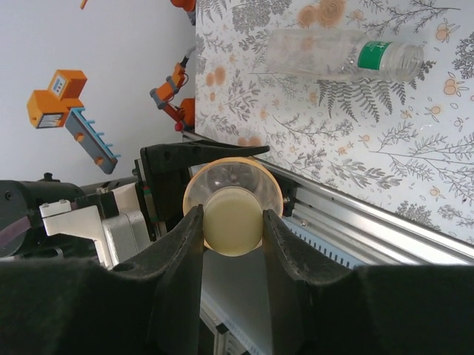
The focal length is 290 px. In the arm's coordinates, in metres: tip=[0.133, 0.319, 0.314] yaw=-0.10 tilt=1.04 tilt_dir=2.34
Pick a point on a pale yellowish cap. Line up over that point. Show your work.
Pale yellowish cap: at (231, 219)
Spot straight below the gripper: (235, 213)
Error right in the image ≈ 0.002 m
Error up in the image ≈ -0.002 m
Image right, in the arm's axes = (cos(yaw), sin(yaw)) = (cos(-0.10), sin(-0.10)) = (0.995, -0.100)
Image up, in the arm's axes = (-sin(yaw), cos(yaw)) = (0.100, 0.995)
Move = error right × image right + error up × image up = 0.002 × (0.995, -0.100) + (-0.002) × (0.100, 0.995) = (0.002, -0.002) m
New position = tip + move = (0.133, 0.319) + (0.002, -0.002) = (0.135, 0.317) m
Length of the move = √(0.002² + (-0.002)²) = 0.003 m
Lined up already (within 0.02 m)? 0.003 < 0.02, so yes
